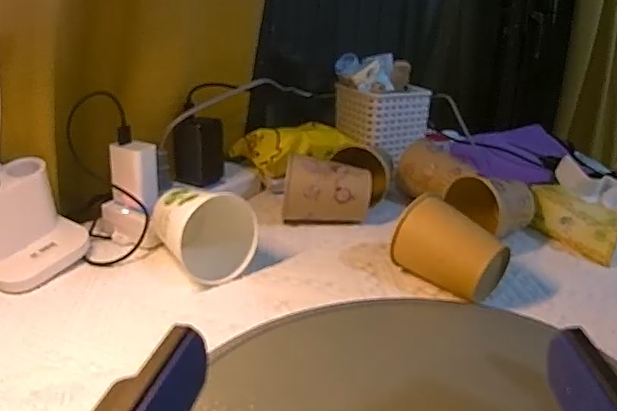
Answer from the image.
Q: If you removed whichever of the plain brown paper cup near (437, 243) or the white cup near (210, 229) is further left in the image, which would remain?
A: the plain brown paper cup
Q: Splitting the image with a vertical line between the white cup near (210, 229) and the plain brown paper cup near (437, 243), is the white cup near (210, 229) in the right or left part?
A: left
